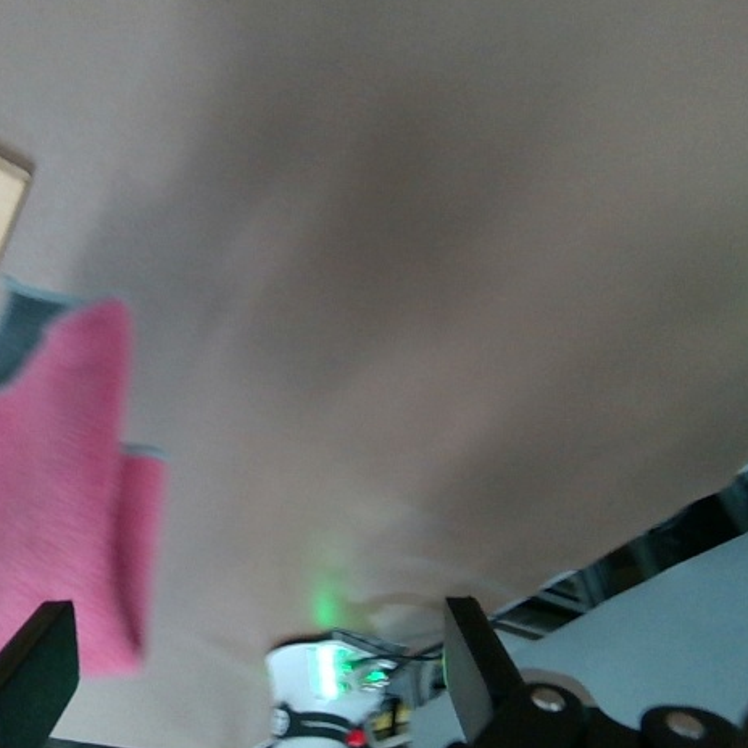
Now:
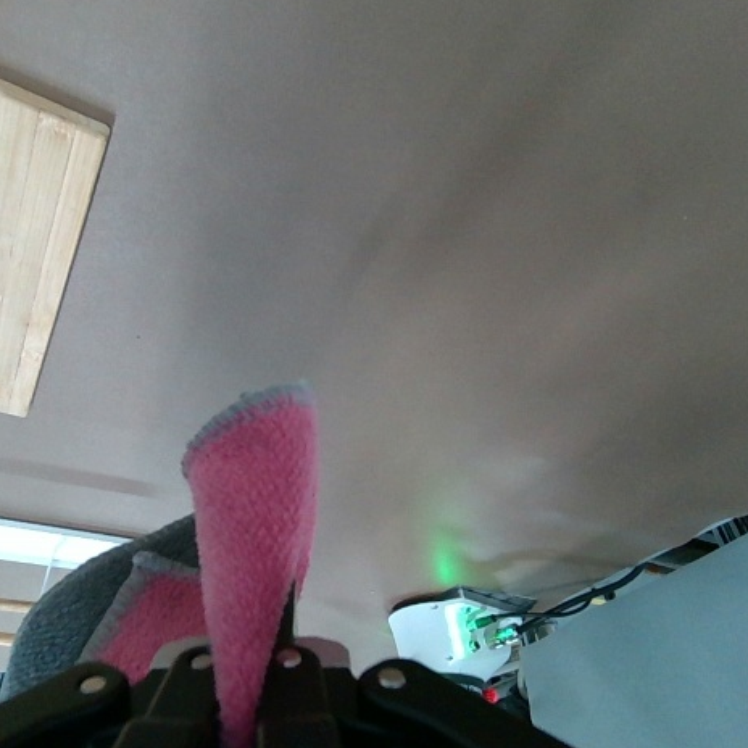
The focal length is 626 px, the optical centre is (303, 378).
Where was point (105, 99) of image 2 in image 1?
[29, 151]
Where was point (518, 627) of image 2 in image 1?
[388, 671]
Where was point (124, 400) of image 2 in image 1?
hidden
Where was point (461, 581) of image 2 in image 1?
[338, 623]
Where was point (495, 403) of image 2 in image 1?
[359, 447]
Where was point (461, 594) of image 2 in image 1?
[337, 636]
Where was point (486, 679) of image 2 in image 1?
[354, 720]
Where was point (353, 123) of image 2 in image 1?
[234, 194]
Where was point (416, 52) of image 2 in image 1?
[284, 146]
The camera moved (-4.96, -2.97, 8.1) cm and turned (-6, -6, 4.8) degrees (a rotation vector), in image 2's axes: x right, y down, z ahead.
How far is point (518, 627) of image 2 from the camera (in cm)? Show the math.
Match in image 1: (388, 671)
Lens distortion: small
With the camera's turn undone = (388, 671) rotated by (6, 6, -4.8) degrees = (472, 589)
Parallax in x = 472 - 518 = -46 px
Pixels from centre = 472 - 303 = 169 px
Depth = (focal length · move right - pixels from centre · move ahead) / parallax = (626 · (-4.96) - 169 · 8.1) / (-46) = (-3104.96 - 1368.9) / (-46) = -4473.86 / (-46) = 97.3 cm
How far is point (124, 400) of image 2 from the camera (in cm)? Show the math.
Match in image 1: hidden, so can't triangulate
Estimated depth ≈ 60.7 cm
